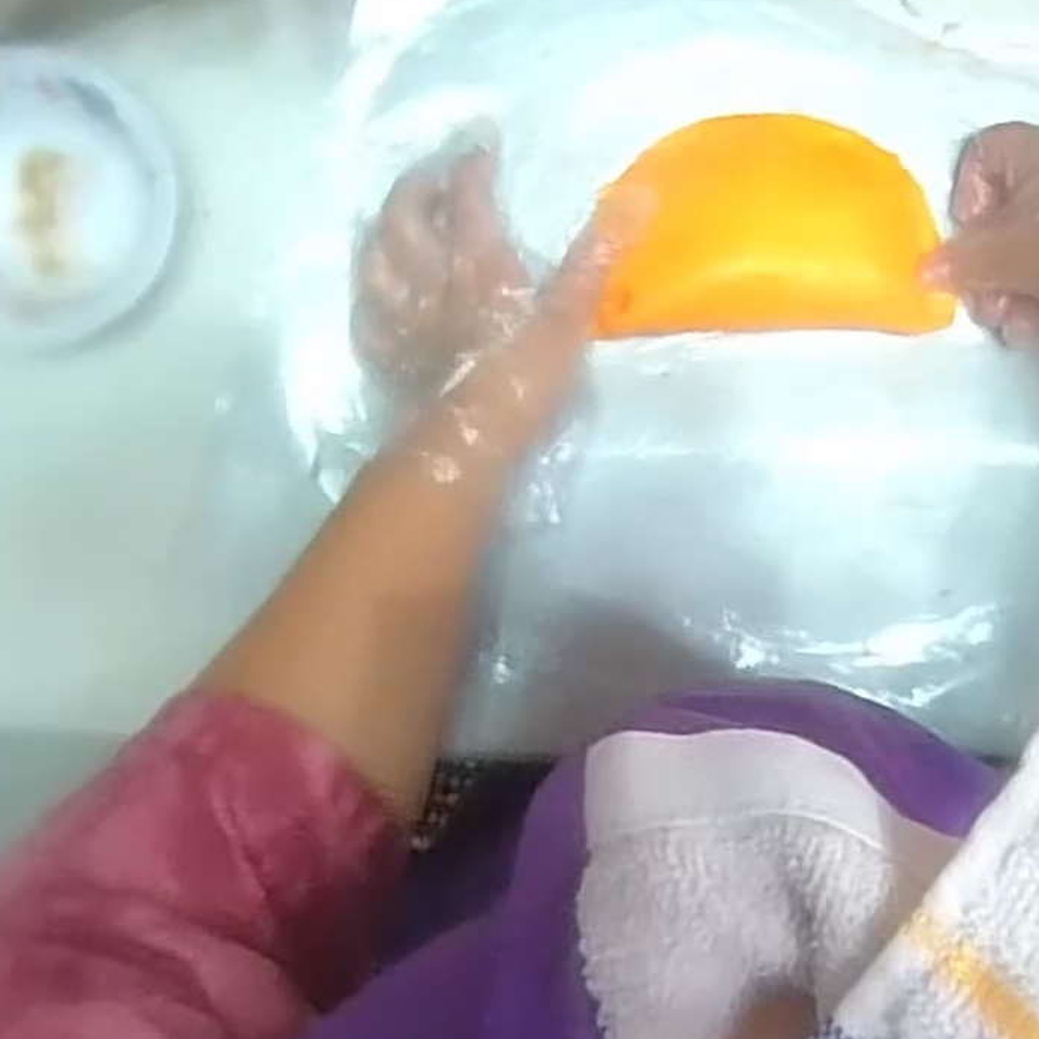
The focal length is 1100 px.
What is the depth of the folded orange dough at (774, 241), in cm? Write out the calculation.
Edge pixels: (598, 311), (956, 306)
Real span ~ 15.6 cm
Apparent span = sqrt((956 - 598)**2 + (311 - 306)**2) = 358 px
Distance from the camera = focal length * real span / apparent span = 1100 * 15.6 / 358 = 47.9 cm
